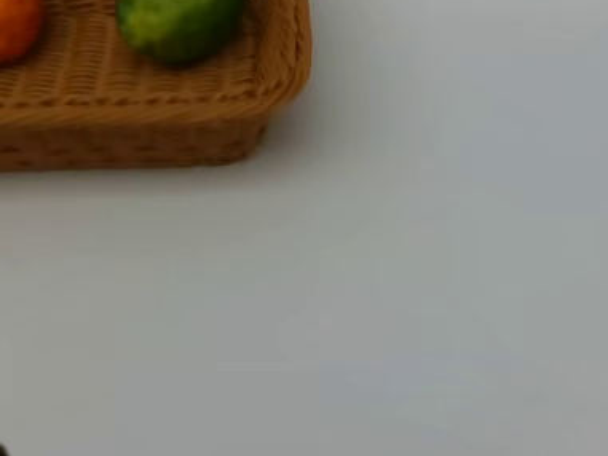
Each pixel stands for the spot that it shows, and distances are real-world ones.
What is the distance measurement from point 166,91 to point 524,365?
0.273m

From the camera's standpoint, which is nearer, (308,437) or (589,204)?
(308,437)

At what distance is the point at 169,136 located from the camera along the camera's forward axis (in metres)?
0.522

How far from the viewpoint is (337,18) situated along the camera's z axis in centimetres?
66.2

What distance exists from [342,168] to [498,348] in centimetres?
15.0

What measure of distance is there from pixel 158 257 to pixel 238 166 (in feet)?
0.267

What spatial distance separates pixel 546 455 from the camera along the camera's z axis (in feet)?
1.369

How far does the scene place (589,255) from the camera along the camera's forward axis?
500 mm

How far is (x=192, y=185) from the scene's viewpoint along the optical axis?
0.546 metres

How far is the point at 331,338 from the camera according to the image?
18.31 inches

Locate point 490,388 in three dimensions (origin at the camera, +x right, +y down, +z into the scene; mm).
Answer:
(86, 74, 442)

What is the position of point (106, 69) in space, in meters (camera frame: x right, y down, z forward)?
(-0.123, -0.098, 0.600)

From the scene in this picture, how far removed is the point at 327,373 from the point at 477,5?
33.2 centimetres

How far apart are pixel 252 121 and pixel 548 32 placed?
242 mm

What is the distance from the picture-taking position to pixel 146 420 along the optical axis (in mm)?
435

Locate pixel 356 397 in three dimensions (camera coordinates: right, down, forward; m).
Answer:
(0.024, 0.078, 0.441)

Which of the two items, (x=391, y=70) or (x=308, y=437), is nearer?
(x=308, y=437)

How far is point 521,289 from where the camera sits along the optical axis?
48.5 centimetres

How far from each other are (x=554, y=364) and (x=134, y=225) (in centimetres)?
23.1

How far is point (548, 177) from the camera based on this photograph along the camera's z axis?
54.3cm

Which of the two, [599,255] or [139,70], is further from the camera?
[139,70]
